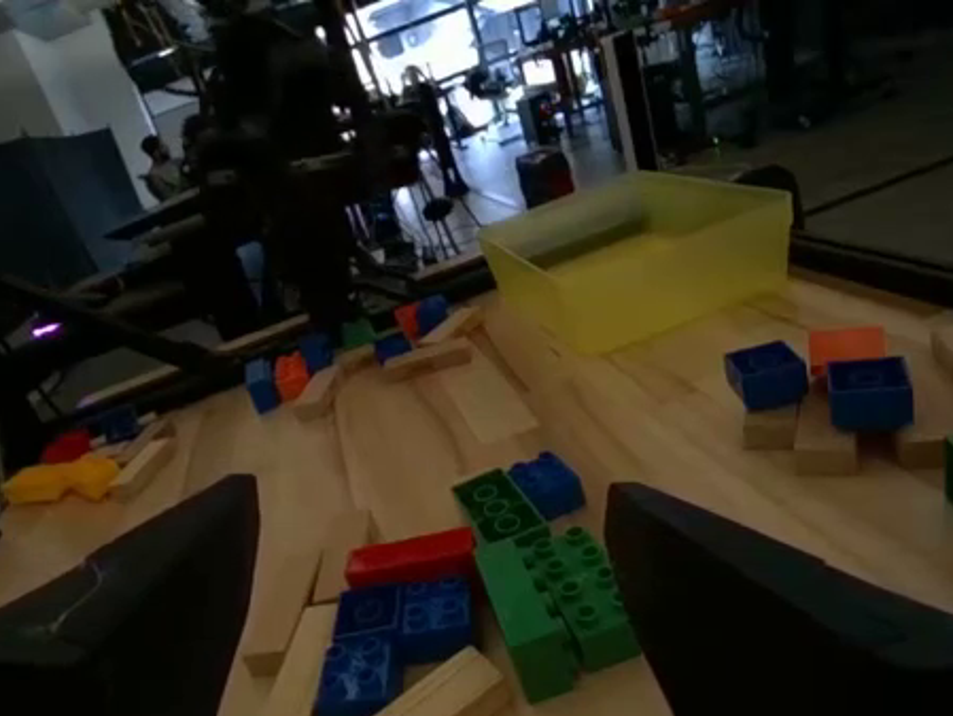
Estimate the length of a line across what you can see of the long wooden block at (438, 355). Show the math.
Actual size ~ 8.2 cm
Endpoints: (382, 371), (473, 347)
Size in pixels = sqrt((473 - 382)**2 + (371 - 347)**2) = 94 px
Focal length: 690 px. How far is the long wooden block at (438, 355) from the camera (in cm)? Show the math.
Distance from the camera = focal length * actual size / size in pixels = 690 * 8.2 / 94 = 60.2 cm
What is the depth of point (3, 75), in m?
4.281
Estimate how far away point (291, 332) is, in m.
0.818
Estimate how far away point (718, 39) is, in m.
4.411
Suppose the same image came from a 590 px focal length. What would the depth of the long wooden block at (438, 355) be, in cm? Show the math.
Distance from the camera = focal length * actual size / size in pixels = 590 * 8.2 / 94 = 51.5 cm
